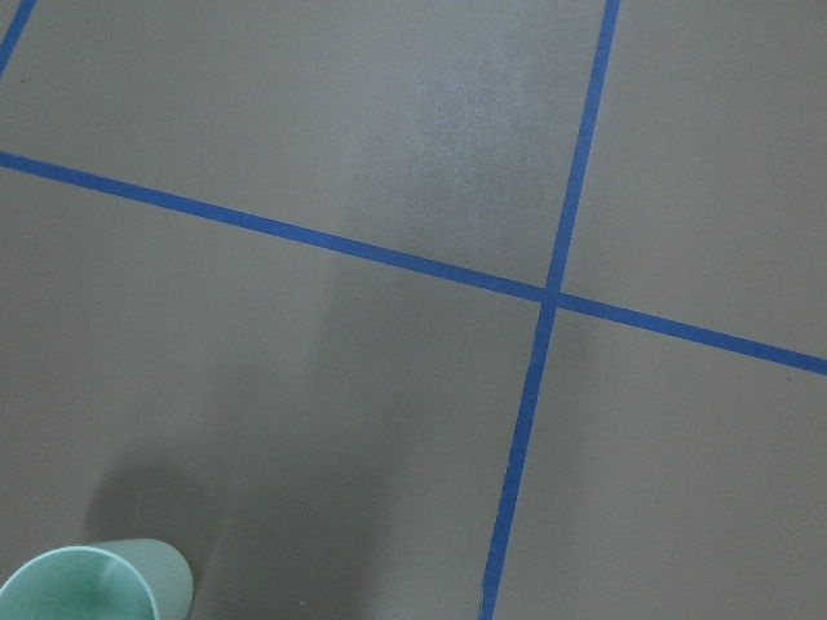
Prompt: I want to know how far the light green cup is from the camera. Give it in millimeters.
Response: 283 millimetres.

